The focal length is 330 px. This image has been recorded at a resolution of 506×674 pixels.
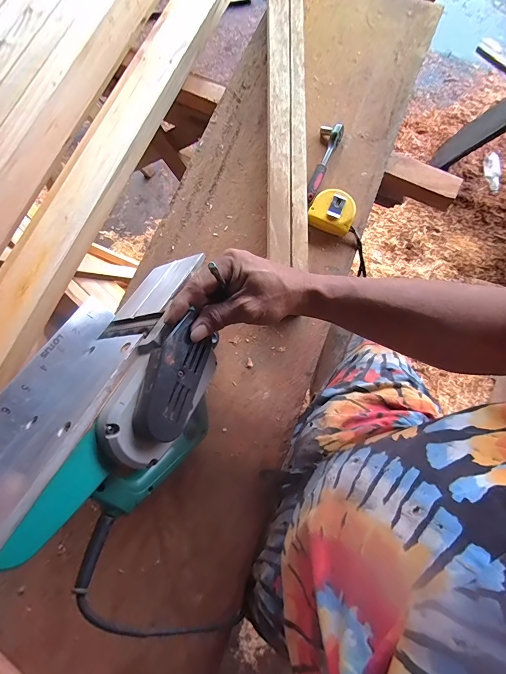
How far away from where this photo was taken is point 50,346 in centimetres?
35.0

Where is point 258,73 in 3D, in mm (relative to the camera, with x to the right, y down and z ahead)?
(10, -474, 598)

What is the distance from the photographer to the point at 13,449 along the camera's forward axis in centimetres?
31.3

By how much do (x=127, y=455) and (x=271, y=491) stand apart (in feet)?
0.77

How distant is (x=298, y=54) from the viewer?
0.55 metres

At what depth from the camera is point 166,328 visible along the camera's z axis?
32.4cm

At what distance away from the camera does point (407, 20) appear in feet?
2.08

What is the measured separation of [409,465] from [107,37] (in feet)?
2.77

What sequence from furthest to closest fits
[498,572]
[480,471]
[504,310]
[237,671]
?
[237,671], [504,310], [480,471], [498,572]

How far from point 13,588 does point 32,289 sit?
1.304ft

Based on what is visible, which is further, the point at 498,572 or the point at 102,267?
the point at 102,267

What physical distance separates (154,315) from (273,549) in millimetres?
314

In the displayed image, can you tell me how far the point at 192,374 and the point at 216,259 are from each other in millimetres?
256

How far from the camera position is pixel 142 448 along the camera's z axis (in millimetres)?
301

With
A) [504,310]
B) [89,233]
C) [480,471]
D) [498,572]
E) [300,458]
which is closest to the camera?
[498,572]

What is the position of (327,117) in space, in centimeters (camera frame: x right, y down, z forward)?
(13.2, -38.8, 58.6)

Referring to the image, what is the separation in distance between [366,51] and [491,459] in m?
0.72

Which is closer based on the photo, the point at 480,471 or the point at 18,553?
the point at 18,553

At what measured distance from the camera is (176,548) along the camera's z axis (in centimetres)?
42.6

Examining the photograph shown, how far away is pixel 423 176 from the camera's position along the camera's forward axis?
2.013 ft

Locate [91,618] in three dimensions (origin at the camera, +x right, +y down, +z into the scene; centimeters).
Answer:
(-14.6, 25.4, 29.9)

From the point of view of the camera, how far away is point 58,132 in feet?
1.87

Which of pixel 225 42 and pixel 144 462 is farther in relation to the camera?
pixel 225 42
